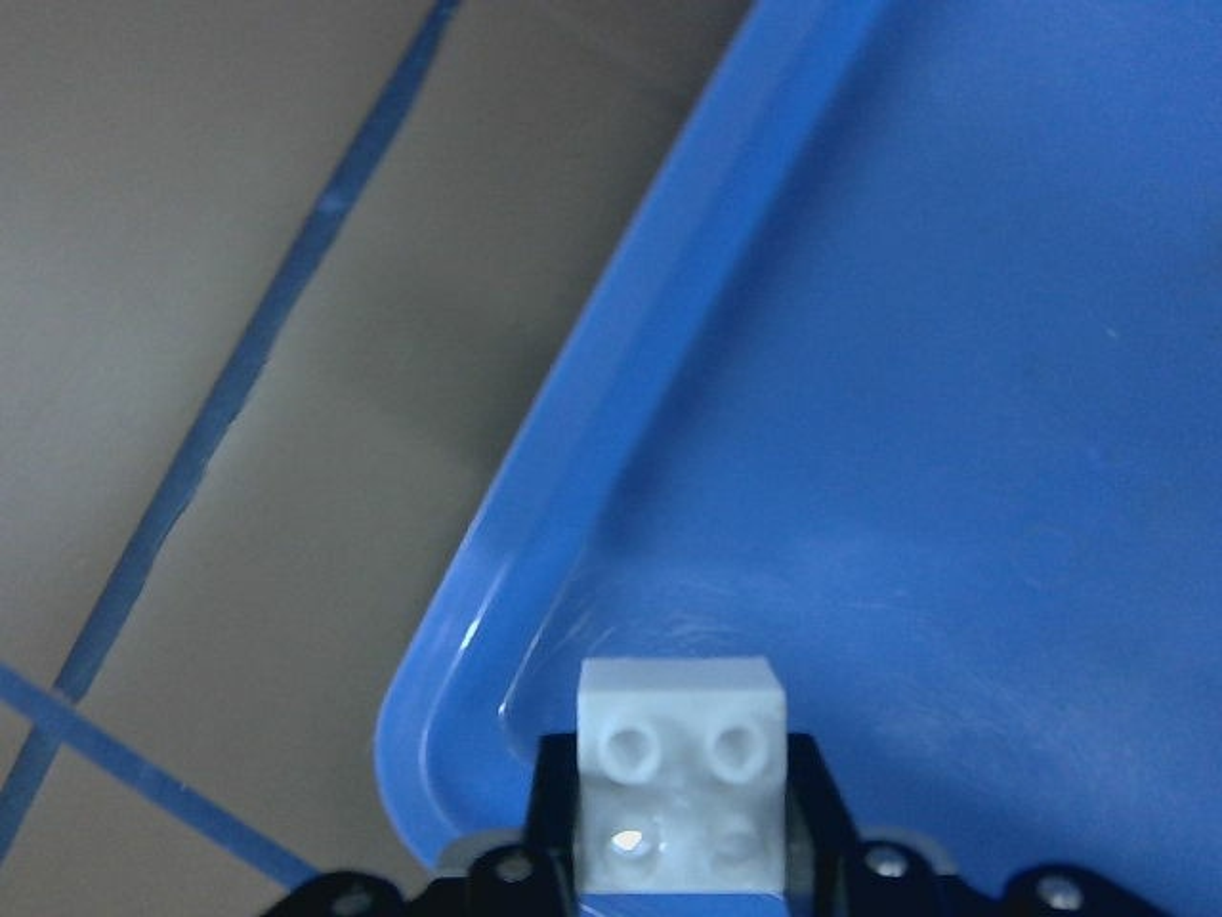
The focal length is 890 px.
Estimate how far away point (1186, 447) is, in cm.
22.4
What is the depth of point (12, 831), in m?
0.269
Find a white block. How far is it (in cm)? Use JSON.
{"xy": [680, 736], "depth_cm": 13.7}
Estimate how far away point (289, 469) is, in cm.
25.4
